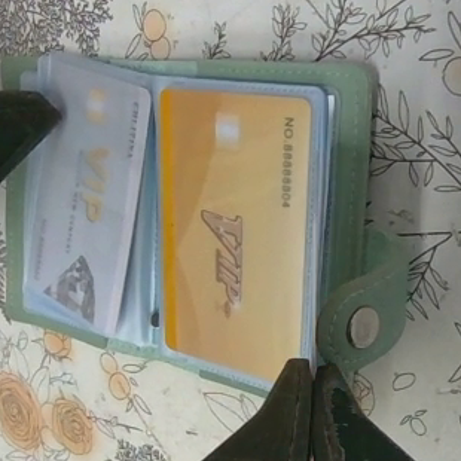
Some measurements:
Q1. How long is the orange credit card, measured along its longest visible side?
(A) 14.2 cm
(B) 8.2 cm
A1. B

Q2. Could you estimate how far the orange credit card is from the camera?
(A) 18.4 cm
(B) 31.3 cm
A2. A

